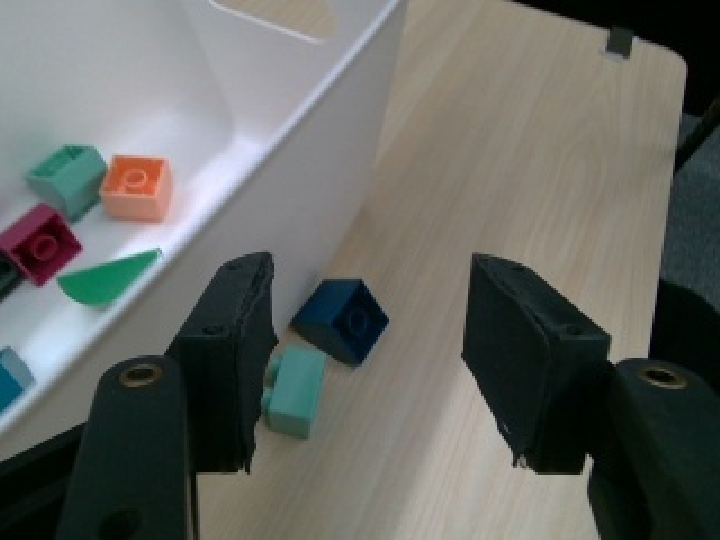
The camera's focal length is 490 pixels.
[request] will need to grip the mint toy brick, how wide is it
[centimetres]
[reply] about 2.1 cm
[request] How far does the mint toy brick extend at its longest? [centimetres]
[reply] about 4.0 cm
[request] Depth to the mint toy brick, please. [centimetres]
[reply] about 21.3 cm
